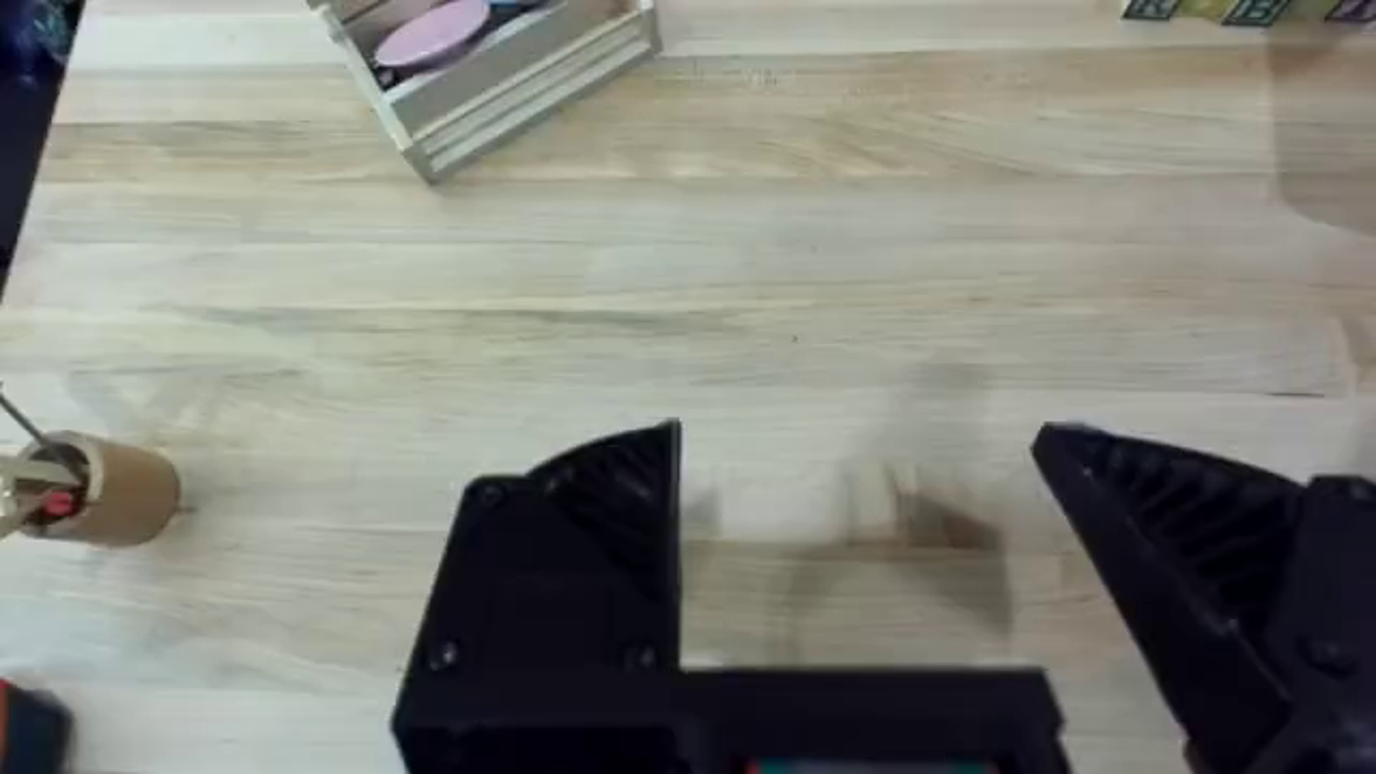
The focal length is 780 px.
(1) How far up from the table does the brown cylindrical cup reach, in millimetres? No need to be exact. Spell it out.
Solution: fifty-three millimetres
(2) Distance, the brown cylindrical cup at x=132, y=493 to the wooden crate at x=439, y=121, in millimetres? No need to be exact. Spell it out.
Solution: two hundred eighty-seven millimetres
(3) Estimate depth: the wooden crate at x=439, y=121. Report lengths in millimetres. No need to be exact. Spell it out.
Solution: five hundred four millimetres
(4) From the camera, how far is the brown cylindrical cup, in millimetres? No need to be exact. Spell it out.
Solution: four hundred forty-seven millimetres
